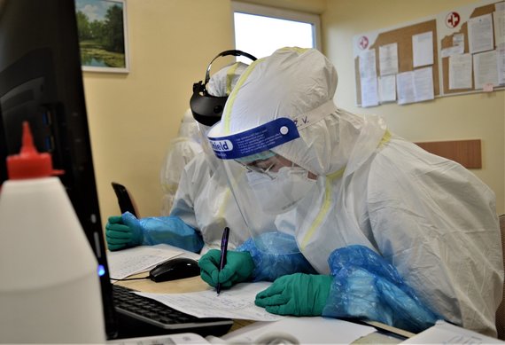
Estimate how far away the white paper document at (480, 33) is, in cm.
254.5
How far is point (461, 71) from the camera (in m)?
2.656
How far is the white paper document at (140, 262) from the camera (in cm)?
146.7
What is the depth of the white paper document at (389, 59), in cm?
302.9
